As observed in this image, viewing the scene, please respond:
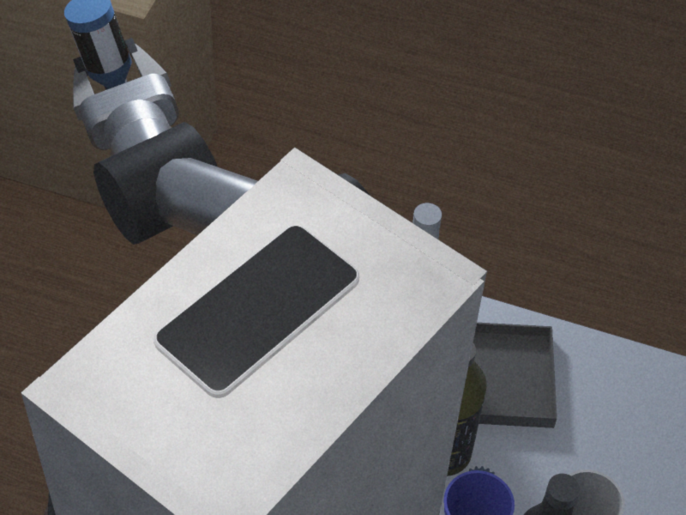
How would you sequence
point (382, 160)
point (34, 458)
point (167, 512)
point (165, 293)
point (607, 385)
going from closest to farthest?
point (167, 512) → point (165, 293) → point (607, 385) → point (34, 458) → point (382, 160)

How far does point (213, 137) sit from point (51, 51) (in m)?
0.554

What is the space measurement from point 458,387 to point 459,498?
382 millimetres

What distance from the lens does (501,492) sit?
151.0cm

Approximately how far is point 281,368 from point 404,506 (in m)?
0.289

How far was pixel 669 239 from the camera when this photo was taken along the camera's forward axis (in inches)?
118.62

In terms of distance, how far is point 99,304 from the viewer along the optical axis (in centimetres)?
286.6

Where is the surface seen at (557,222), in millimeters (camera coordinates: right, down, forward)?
(456, -74, 3030)

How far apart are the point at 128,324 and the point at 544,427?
0.743 m

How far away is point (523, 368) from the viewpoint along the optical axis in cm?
169.9

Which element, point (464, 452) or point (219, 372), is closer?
point (219, 372)

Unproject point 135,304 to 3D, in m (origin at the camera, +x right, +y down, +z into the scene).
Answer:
(-0.152, 0.034, 1.050)

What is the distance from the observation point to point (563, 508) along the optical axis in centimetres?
135.3

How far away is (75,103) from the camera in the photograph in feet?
5.638

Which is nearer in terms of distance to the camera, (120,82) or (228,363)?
(228,363)

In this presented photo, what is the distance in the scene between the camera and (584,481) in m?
1.522

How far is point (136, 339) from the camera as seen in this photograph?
40.62 inches

